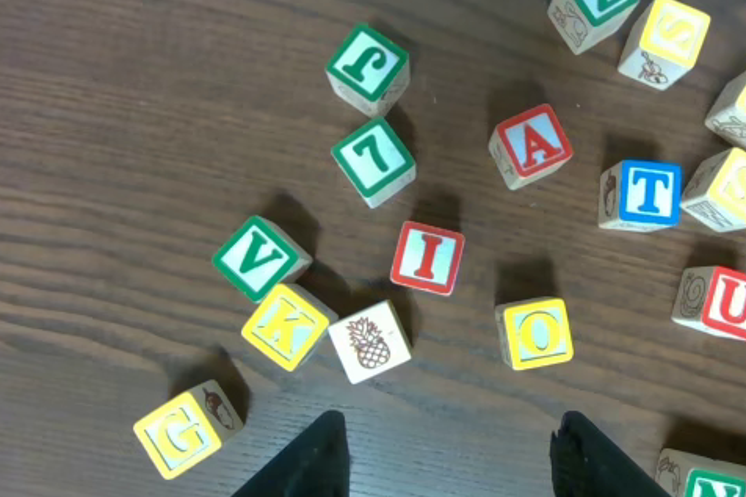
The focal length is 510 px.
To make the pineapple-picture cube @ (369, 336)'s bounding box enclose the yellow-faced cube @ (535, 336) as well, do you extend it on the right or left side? Right
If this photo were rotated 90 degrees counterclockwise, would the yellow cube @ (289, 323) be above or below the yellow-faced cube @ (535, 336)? Below
